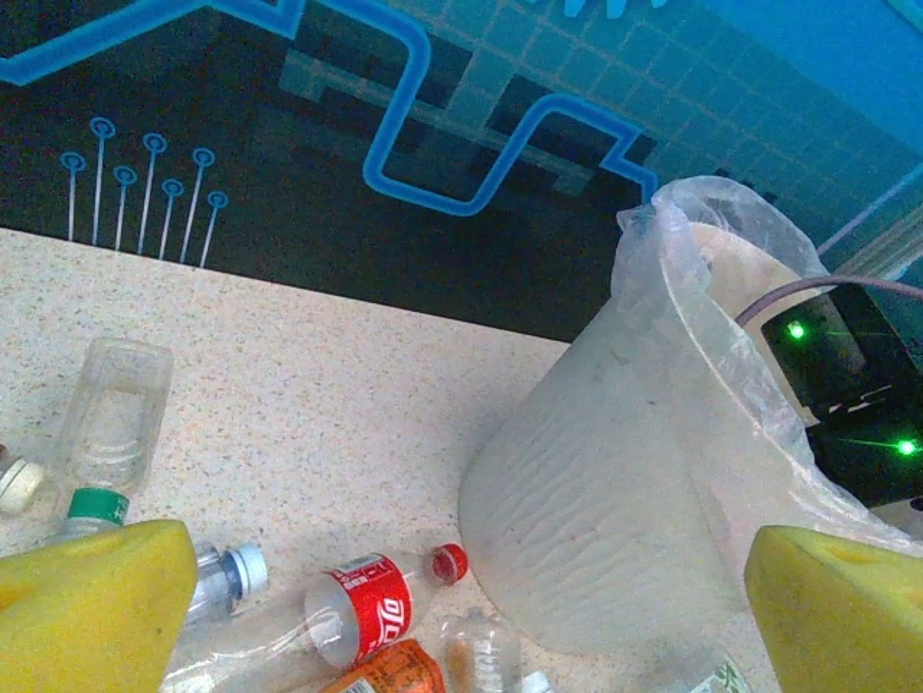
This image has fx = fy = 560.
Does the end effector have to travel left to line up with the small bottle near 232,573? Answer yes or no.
Yes.
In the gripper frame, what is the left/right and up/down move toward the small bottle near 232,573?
6.0 in to the left / 8.7 in down.
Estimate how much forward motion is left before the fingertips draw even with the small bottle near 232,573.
7.2 in.
